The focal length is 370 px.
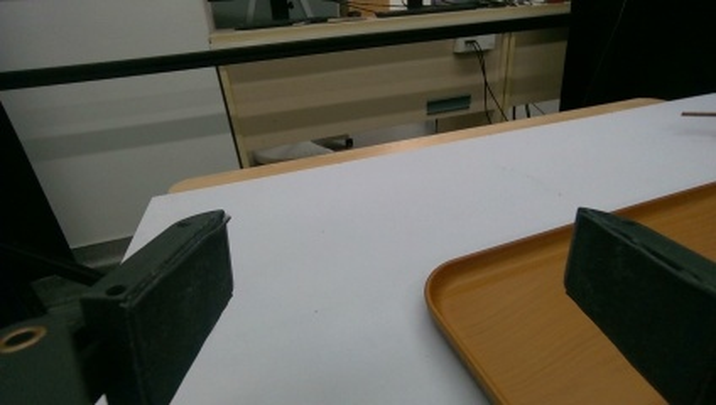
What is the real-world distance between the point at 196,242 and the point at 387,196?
27.1 cm

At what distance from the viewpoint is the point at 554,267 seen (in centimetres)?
23.2

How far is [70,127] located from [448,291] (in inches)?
54.11

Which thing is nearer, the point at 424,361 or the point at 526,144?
the point at 424,361

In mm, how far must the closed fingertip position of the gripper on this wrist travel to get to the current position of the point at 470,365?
93

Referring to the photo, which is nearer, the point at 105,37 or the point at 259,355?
the point at 259,355

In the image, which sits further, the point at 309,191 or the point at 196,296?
the point at 309,191

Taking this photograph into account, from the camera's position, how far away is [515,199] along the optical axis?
319 millimetres

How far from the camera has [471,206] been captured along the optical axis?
0.313 m

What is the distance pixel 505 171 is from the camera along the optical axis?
0.373m

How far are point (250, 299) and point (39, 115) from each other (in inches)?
51.58

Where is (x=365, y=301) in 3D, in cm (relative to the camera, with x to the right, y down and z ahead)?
(0.4, 6.0, 22.3)

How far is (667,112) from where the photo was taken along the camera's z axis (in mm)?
504

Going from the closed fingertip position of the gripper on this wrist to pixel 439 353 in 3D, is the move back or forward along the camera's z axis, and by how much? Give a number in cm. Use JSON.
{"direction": "forward", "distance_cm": 7.1}

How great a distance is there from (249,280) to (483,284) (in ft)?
0.501

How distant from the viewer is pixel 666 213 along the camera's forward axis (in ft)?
0.897

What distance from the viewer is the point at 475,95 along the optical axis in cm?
156.3

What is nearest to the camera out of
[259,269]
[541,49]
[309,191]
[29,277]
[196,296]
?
[196,296]

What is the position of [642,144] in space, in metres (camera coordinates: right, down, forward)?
(0.317, -0.065, 0.406)

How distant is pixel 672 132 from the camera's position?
43.3 centimetres

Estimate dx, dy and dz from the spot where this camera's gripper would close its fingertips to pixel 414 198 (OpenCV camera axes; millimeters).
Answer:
(42, -11, 223)

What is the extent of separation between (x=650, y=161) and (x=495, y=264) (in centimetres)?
25.8

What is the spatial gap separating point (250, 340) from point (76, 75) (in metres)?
0.983

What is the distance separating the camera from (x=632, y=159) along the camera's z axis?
37.2 cm

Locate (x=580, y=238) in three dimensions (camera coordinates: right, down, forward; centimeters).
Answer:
(5.7, 0.9, 9.3)

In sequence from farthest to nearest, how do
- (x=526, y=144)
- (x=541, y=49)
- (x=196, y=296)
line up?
(x=541, y=49) → (x=526, y=144) → (x=196, y=296)

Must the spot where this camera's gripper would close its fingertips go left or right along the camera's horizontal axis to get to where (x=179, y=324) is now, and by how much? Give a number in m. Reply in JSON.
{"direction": "left", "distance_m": 0.044}
